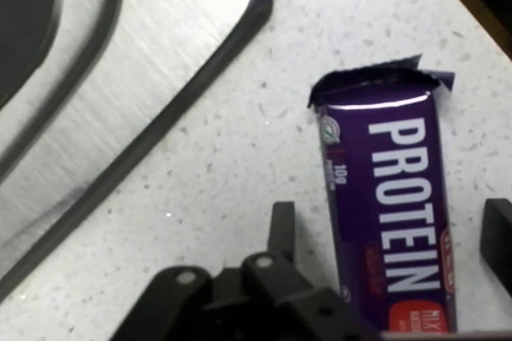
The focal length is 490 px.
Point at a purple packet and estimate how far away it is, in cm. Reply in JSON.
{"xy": [372, 102], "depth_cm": 14.5}
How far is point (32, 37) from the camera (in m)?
0.30
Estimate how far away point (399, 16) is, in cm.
16.0
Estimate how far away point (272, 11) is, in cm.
16.3
